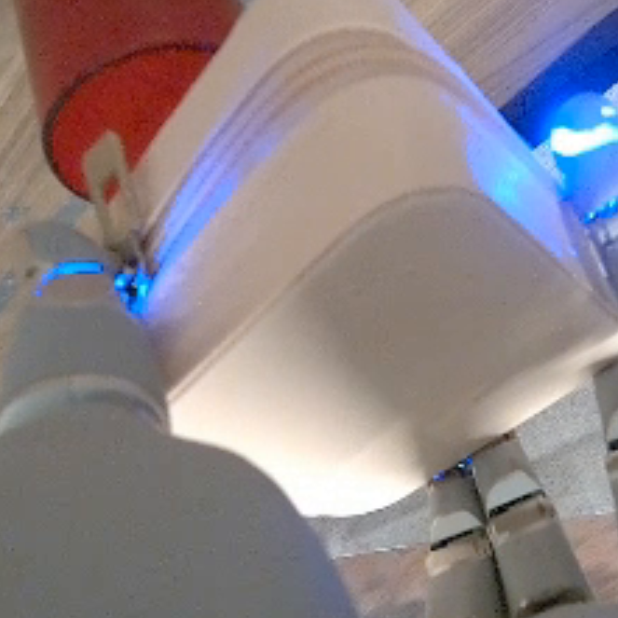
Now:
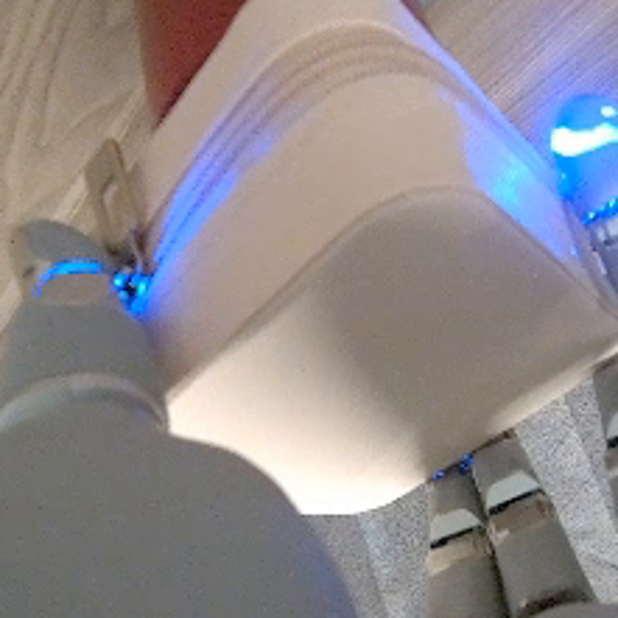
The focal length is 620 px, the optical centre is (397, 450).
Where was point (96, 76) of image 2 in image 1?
out of view
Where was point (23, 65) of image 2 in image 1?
out of view
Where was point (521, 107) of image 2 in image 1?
hidden
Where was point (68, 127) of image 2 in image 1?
out of view
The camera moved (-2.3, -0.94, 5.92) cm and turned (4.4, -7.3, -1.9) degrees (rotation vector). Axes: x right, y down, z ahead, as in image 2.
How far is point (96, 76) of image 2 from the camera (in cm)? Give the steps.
Match in image 1: out of view, so can't triangulate
Depth by eye ≈ 26.6 cm
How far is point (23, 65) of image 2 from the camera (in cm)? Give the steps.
Match in image 1: out of view, so can't triangulate
Depth by eye ≈ 25.3 cm
